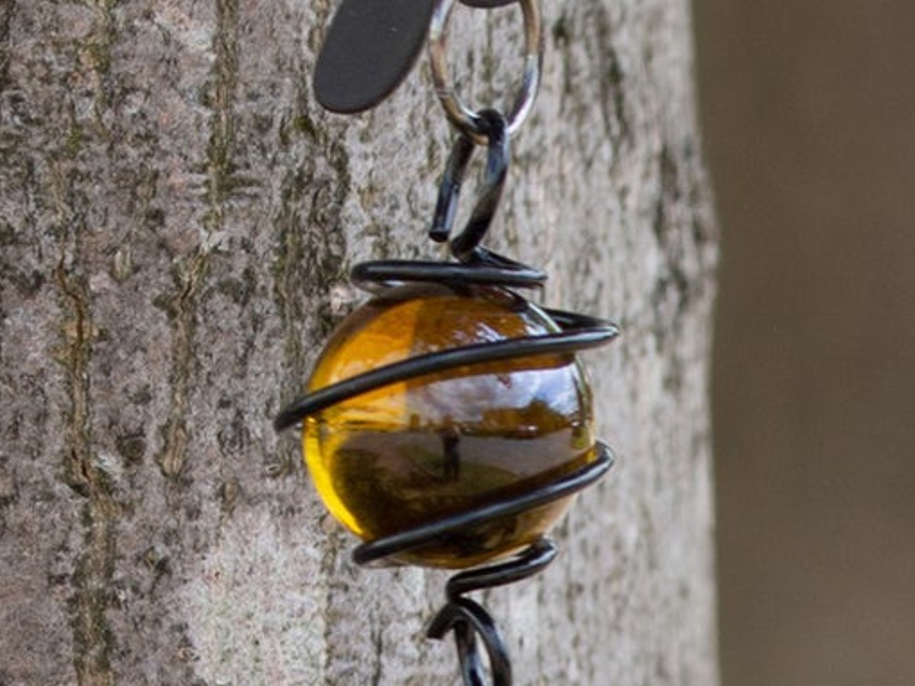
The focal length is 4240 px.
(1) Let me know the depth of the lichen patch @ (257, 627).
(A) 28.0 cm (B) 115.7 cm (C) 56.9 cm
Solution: A
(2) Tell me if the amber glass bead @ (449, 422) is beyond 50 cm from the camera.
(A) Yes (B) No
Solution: B
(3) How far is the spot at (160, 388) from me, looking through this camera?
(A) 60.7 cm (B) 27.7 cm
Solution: B
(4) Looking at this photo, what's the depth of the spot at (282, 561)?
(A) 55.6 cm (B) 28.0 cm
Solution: B
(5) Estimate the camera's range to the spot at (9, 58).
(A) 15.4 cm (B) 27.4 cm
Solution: B
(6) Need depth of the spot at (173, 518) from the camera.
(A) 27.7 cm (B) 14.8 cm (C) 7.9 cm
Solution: A
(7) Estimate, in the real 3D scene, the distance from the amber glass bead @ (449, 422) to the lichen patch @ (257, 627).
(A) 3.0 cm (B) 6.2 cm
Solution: A
